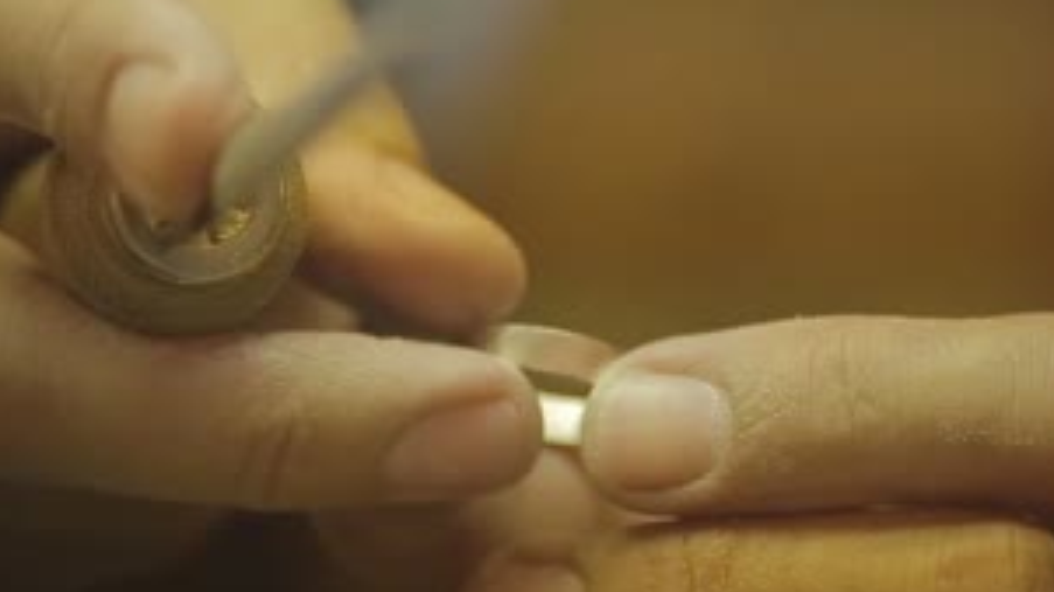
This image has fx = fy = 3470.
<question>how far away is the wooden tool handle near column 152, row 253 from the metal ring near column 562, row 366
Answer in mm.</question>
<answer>44</answer>
